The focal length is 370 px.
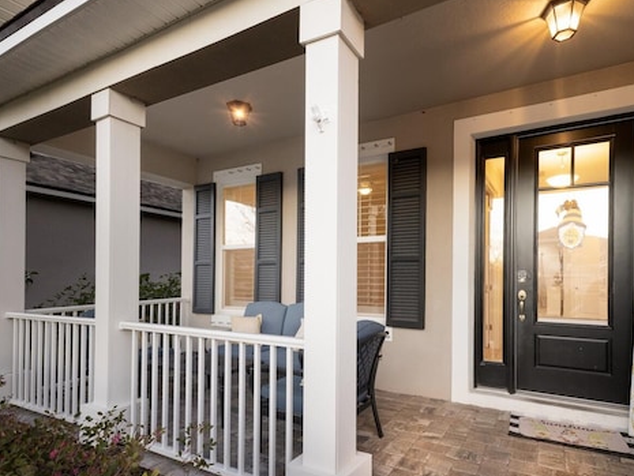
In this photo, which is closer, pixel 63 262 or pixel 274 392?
pixel 274 392

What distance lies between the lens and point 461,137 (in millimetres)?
3419

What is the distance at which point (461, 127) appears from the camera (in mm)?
3421

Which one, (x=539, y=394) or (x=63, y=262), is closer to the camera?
(x=539, y=394)

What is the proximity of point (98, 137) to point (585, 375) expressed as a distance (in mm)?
4267

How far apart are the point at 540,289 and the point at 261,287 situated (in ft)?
10.2

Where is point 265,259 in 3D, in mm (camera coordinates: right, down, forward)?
(-638, 285, 4654)

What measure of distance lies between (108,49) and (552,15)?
2.83 meters

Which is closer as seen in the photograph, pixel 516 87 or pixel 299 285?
pixel 516 87

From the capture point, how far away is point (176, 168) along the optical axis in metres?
5.25

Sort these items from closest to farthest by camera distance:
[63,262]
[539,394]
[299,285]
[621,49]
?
[621,49] < [539,394] < [299,285] < [63,262]

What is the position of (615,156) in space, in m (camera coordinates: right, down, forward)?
(2.45, -0.66, 2.89)

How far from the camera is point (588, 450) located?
7.71 feet

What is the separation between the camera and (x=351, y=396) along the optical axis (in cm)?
178

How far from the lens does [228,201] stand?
5355mm

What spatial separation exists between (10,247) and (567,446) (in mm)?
4957

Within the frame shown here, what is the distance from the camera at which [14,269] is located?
3610 millimetres

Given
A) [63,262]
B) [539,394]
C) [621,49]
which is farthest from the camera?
[63,262]

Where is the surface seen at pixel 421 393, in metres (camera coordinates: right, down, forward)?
(1.02, 1.51, 3.43)

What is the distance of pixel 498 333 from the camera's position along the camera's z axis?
11.0 feet

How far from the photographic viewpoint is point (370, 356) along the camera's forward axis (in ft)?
8.70

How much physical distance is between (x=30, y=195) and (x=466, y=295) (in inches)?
311

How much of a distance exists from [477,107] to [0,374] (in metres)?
5.09
